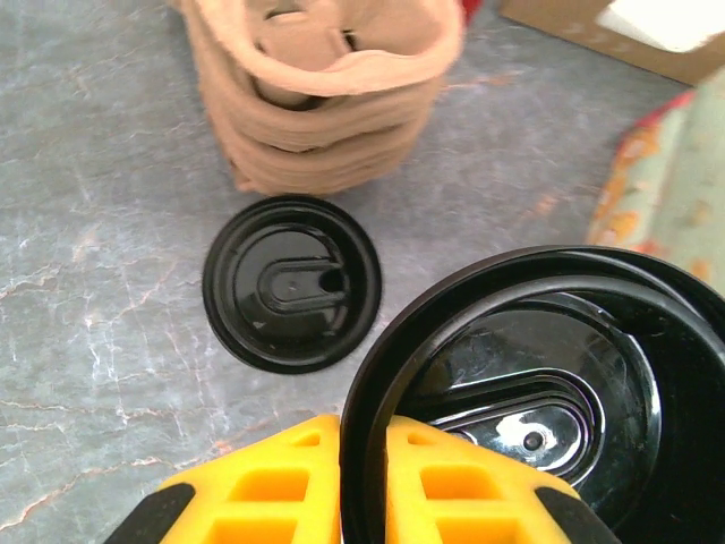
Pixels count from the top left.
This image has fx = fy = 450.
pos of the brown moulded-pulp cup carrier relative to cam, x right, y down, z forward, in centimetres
[-1.2, -6.3, 15.4]

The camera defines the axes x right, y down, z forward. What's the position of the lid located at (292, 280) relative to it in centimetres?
[-3.4, 0.4, 23.7]

